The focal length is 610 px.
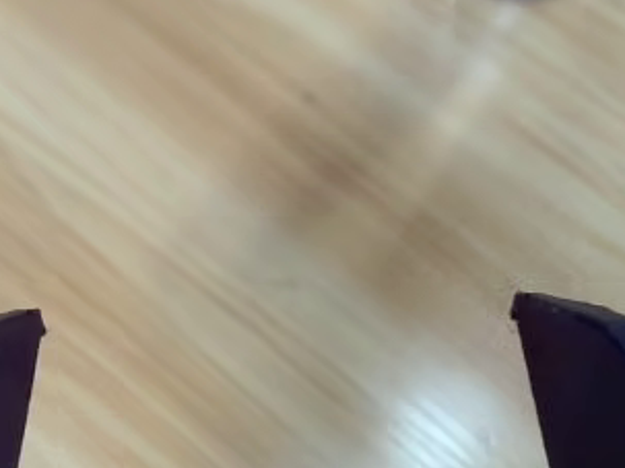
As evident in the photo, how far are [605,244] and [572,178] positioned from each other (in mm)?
33

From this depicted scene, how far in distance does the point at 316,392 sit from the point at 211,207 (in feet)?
0.342

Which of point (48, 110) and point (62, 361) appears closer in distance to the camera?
point (62, 361)

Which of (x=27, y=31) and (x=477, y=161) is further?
(x=27, y=31)

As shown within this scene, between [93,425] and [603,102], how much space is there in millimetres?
285

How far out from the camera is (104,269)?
0.304 m

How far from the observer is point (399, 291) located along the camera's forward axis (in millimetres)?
291

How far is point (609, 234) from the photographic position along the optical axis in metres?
0.289

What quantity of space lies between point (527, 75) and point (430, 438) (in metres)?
0.173

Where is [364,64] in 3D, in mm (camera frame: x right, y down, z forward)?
(24, -78, 311)

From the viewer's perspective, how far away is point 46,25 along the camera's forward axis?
12.95 inches

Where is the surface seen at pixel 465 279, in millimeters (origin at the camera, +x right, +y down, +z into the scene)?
(71, 21, 290)

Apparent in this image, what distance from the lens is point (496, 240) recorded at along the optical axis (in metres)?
0.292

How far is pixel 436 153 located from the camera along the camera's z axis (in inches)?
11.86

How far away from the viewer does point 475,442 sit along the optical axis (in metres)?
0.276

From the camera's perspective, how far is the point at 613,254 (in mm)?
287

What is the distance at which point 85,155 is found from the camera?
0.315m

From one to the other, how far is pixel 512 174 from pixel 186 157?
0.507 feet

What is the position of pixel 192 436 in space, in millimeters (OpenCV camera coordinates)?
(-58, 98, 287)

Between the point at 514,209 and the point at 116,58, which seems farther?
the point at 116,58

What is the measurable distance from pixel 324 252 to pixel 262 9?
0.122 m
